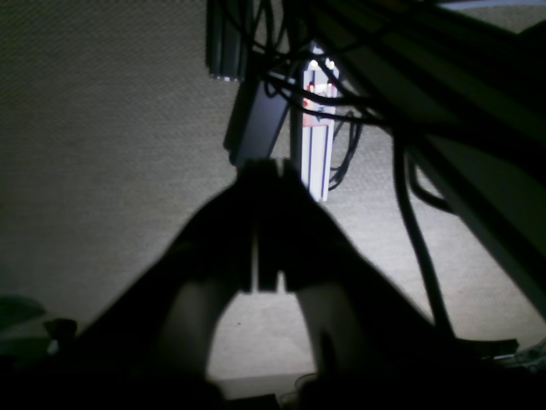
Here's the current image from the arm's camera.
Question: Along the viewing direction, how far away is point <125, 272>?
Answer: Point <125, 272> has a depth from the camera of 37.5 inches.

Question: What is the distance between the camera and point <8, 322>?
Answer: The distance from the camera to point <8, 322> is 42.5 inches.

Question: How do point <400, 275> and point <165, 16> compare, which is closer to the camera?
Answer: Between point <165, 16> and point <400, 275>, the nearer to the camera turns out to be point <165, 16>.

